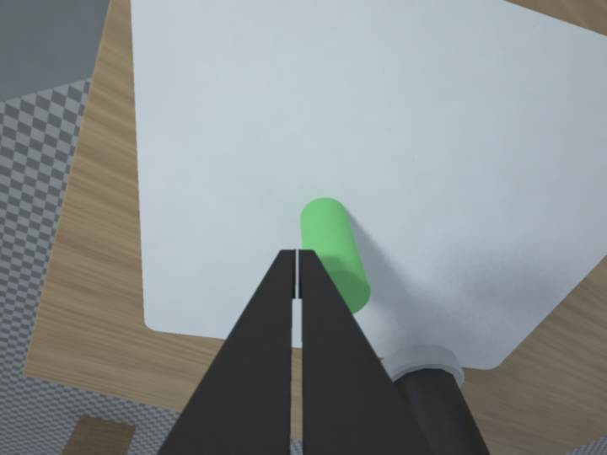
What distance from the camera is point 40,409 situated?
1956 millimetres

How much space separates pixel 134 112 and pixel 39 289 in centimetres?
168.9

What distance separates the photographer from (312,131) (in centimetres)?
19.5

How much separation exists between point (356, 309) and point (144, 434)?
2723mm

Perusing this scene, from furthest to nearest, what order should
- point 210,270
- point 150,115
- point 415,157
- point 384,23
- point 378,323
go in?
1. point 378,323
2. point 210,270
3. point 415,157
4. point 150,115
5. point 384,23

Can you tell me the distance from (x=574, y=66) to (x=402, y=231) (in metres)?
0.139

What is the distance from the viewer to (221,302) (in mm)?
274

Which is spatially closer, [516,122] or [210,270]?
[516,122]

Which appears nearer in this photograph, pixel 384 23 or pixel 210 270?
pixel 384 23

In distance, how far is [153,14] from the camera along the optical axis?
15.9 centimetres

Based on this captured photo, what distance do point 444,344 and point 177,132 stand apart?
1.032 feet

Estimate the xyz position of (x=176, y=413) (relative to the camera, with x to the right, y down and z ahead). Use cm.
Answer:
(-84.1, 123.2, 205.3)

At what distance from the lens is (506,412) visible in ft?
1.337

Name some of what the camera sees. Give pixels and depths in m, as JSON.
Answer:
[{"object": "cylinder", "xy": [335, 248], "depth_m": 0.170}]

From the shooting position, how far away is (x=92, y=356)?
309mm

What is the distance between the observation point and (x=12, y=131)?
103.0 centimetres

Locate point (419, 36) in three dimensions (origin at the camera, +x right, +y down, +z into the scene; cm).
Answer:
(6.3, -10.4, 16.9)

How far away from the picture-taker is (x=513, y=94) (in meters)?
0.188
